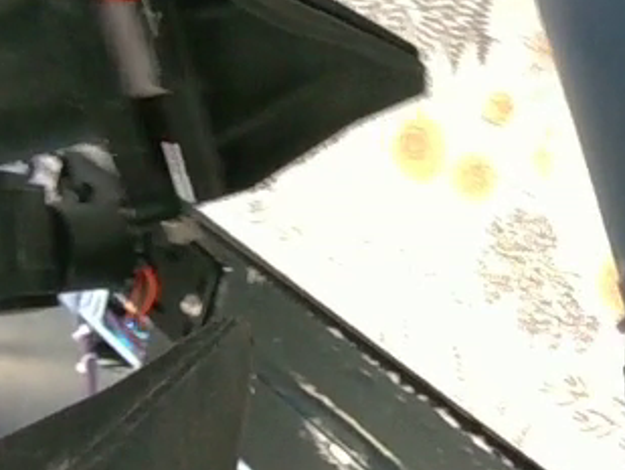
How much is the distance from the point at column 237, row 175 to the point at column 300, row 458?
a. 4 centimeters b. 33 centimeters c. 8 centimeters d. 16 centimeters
b
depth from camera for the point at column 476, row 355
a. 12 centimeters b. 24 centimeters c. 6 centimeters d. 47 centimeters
d
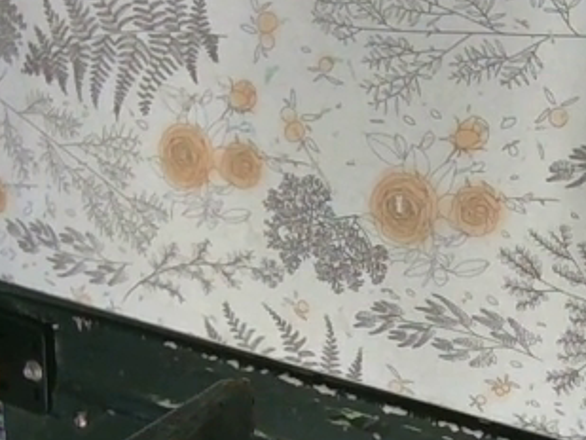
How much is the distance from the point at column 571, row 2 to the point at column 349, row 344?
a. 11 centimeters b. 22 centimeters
b
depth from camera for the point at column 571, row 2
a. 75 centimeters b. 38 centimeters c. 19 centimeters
b
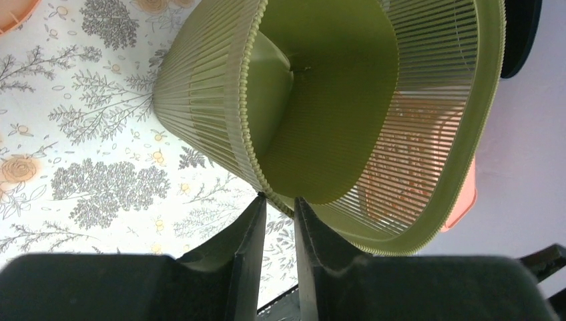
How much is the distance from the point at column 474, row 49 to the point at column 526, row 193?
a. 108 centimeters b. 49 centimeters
b
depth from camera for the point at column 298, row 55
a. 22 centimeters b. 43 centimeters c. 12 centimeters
b
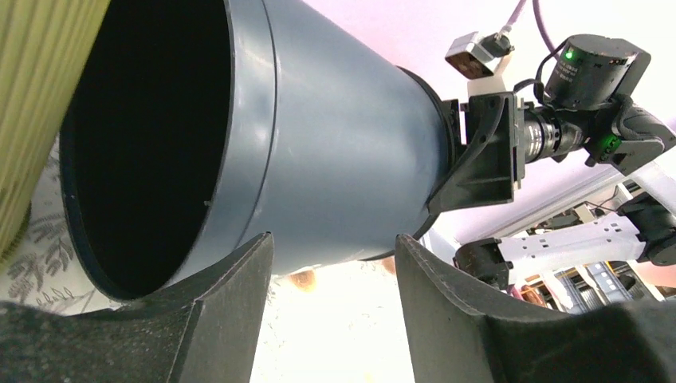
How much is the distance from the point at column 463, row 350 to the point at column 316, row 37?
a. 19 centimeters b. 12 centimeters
a
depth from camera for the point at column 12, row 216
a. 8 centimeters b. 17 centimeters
b
